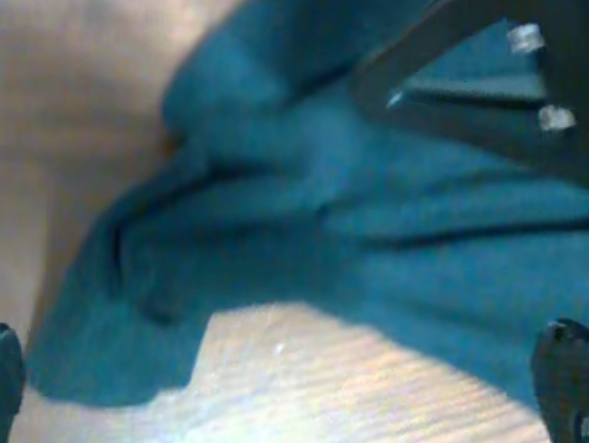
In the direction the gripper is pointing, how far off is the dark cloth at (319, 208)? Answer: 14.9 centimetres along the approach axis.
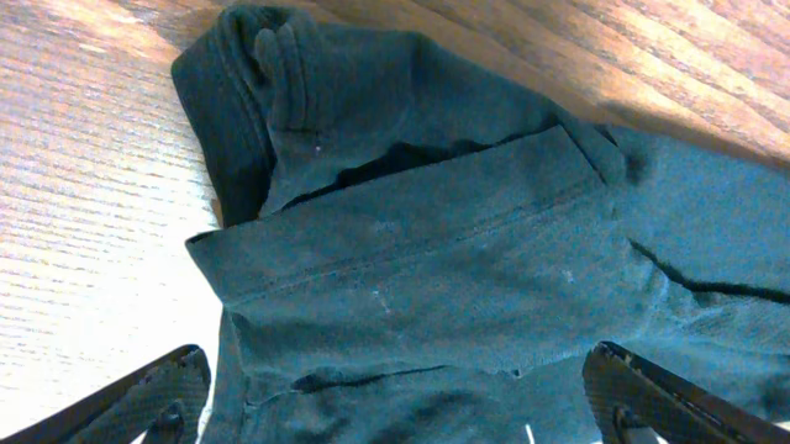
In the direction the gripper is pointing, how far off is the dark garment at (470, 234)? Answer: 4.5 centimetres along the approach axis.
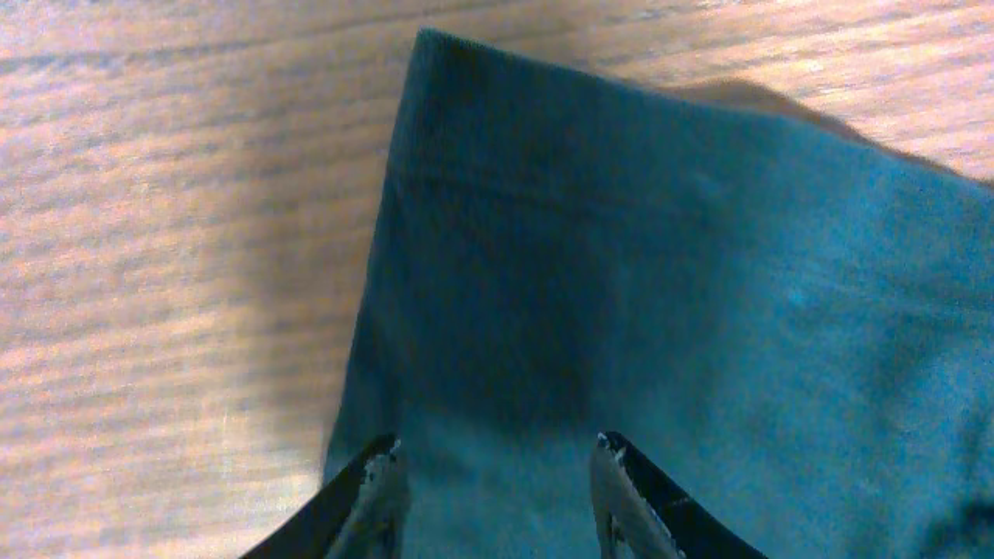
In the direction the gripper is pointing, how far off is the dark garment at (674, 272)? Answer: 2.4 centimetres along the approach axis.
